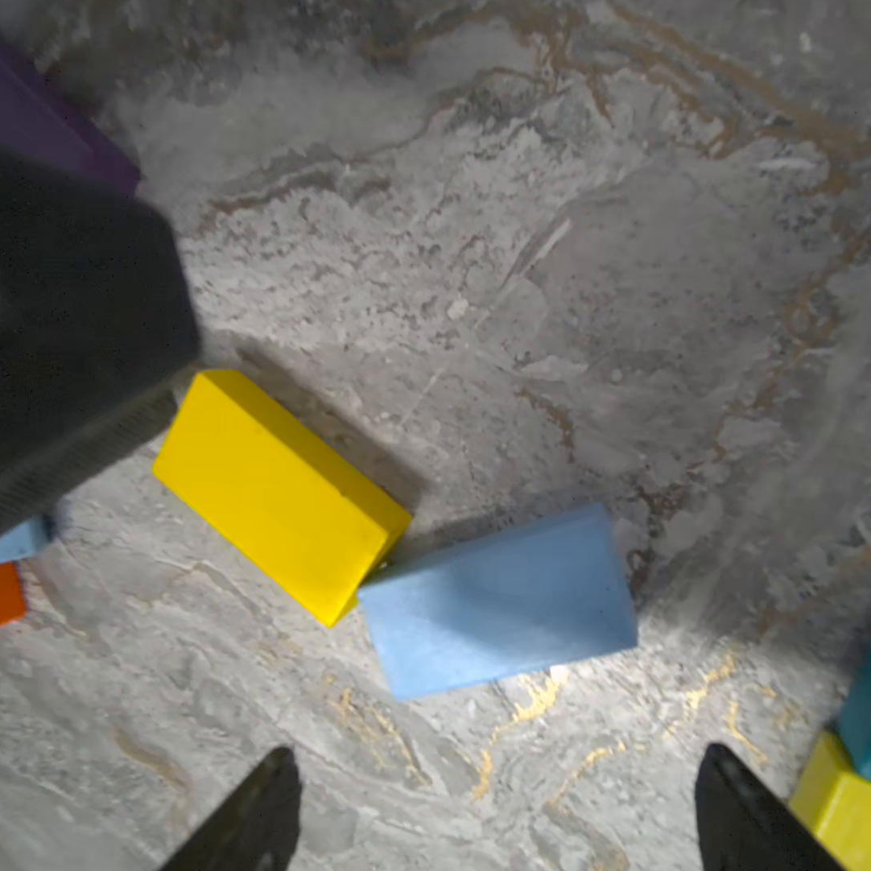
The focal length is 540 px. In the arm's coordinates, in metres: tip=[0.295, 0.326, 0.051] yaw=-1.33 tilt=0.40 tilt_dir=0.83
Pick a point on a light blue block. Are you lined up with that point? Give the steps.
Light blue block: pixel (513, 604)
Spot straight below the gripper: (547, 667)
Error right in the image ≈ -0.005 m
Error up in the image ≈ 0.021 m
Image right, in the arm's axes = (cos(yaw), sin(yaw)) = (cos(-1.33), sin(-1.33)) = (0.238, -0.971)
Image up, in the arm's axes = (-sin(yaw), cos(yaw)) = (0.971, 0.238)
Move = error right * image right + error up * image up = -0.005 * (0.238, -0.971) + 0.021 * (0.971, 0.238) = (0.019, 0.010) m
Target = tip + move = (0.295, 0.326) + (0.019, 0.010) = (0.314, 0.336) m
Length of the move = sqrt(0.019^2 + 0.010^2) = 0.021 m
Lined up (within 0.02 m)? 0.021 >= 0.02, so no
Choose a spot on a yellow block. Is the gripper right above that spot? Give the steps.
Yellow block: pixel (255, 472)
Spot straight below the gripper: (547, 667)
Error right in the image ≈ -0.068 m
Error up in the image ≈ 0.046 m
Image right, in the arm's axes = (cos(yaw), sin(yaw)) = (cos(-1.33), sin(-1.33)) = (0.238, -0.971)
Image up, in the arm's axes = (-sin(yaw), cos(yaw)) = (0.971, 0.238)
Move = error right * image right + error up * image up = -0.068 * (0.238, -0.971) + 0.046 * (0.971, 0.238) = (0.028, 0.077) m
Target = tip + move = (0.295, 0.326) + (0.028, 0.077) = (0.323, 0.403) m
Length of the move = sqrt(0.028^2 + 0.077^2) = 0.082 m
Lined up (within 0.02 m)? 0.082 >= 0.02, so no
